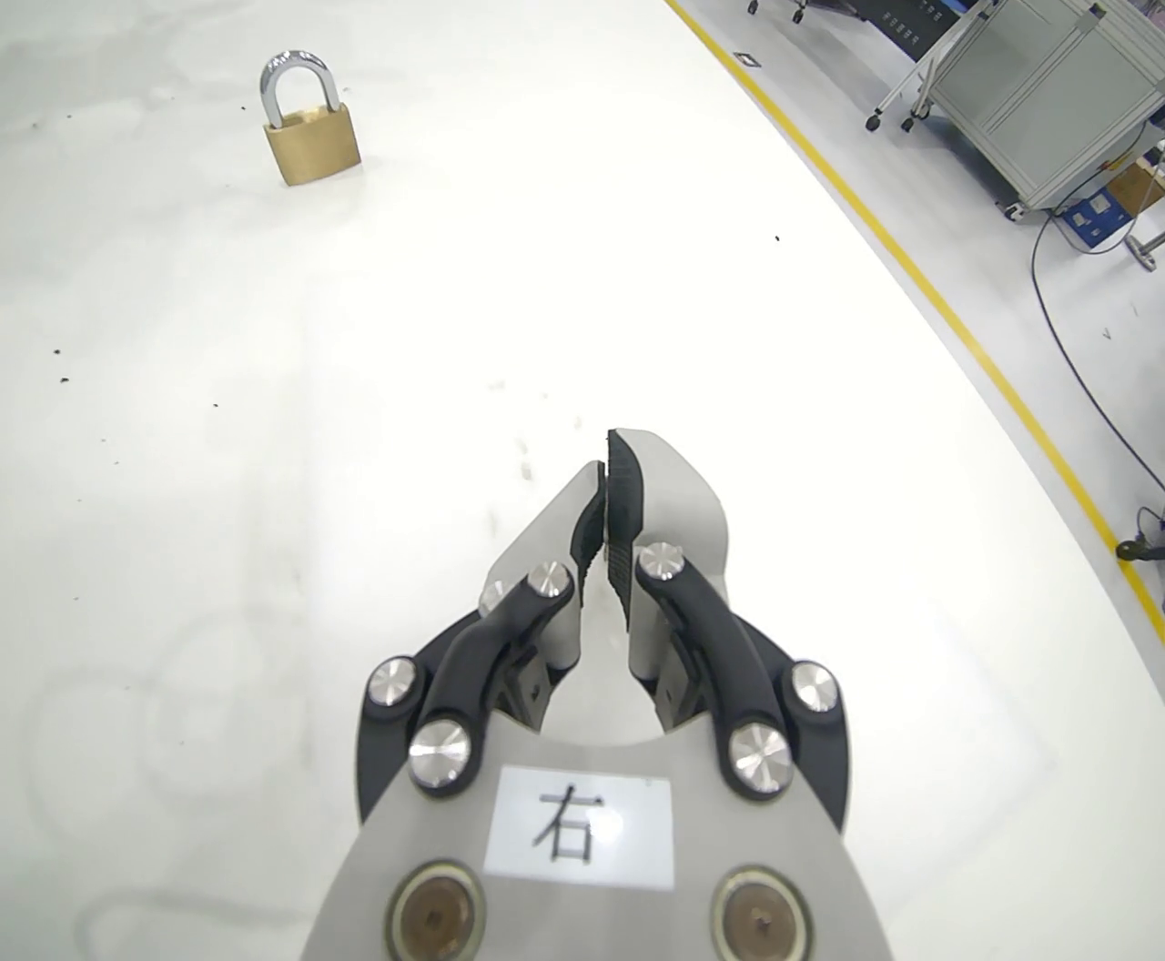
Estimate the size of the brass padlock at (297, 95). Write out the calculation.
Physical size ≈ 6.3 cm
Opposite edges: (283, 52), (325, 177)
Apparent size = √((325 − 283)² + (177 − 52)²) = 132 px
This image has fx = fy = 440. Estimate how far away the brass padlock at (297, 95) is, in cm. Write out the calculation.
Distance from the camera = focal length × physical size ÷ apparent size = 440 × 6.3 ÷ 132 = 21.0 cm
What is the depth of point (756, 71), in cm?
200.4
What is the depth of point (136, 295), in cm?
20.0
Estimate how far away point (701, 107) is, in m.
0.362
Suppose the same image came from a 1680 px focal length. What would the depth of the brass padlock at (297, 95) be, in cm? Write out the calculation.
Distance from the camera = focal length × physical size ÷ apparent size = 1680 × 6.3 ÷ 132 = 80.2 cm
